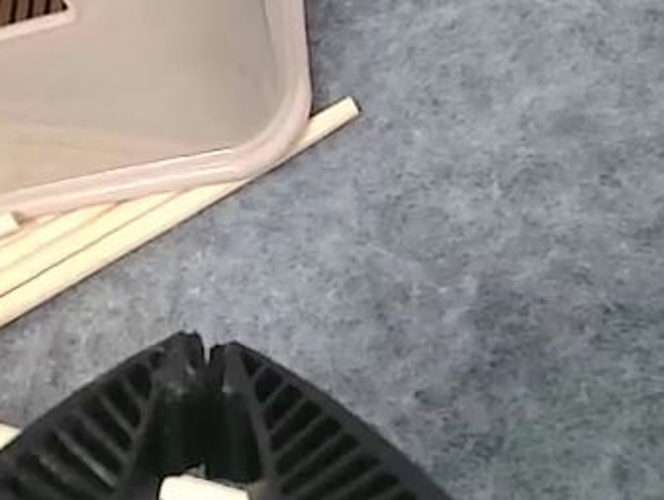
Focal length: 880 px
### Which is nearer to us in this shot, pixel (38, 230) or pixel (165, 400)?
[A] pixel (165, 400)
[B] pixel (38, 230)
[A]

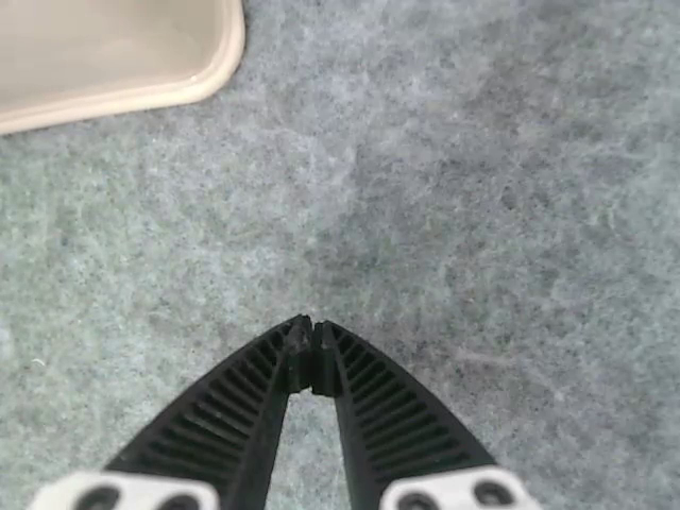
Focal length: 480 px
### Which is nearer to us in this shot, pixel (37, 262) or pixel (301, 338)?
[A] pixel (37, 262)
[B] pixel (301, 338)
[B]

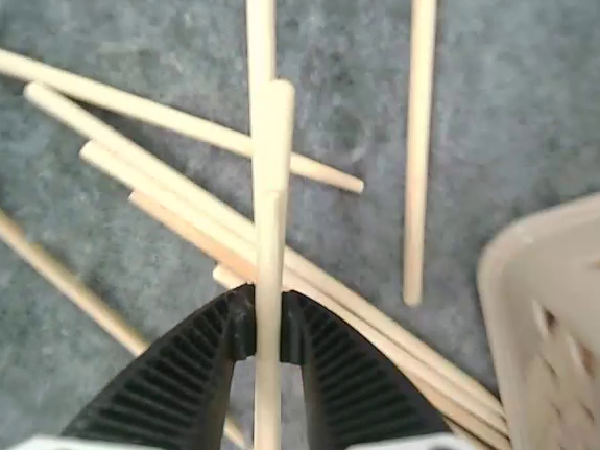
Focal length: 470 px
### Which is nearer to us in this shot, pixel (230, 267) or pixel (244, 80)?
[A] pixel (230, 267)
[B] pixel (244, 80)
[B]

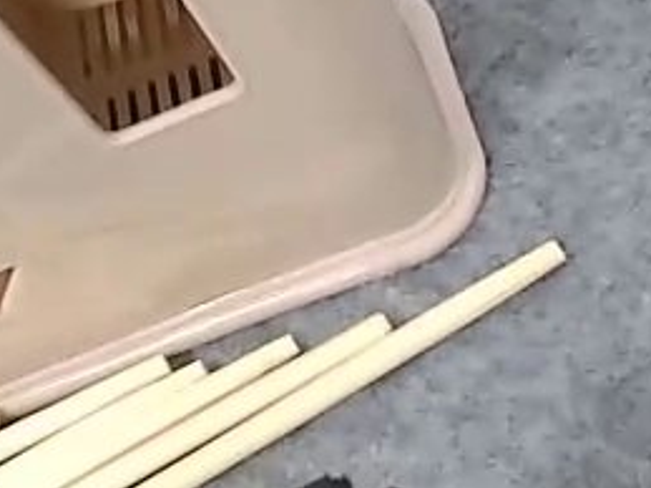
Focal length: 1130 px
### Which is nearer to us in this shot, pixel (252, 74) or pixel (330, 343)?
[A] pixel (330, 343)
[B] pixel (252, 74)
[B]

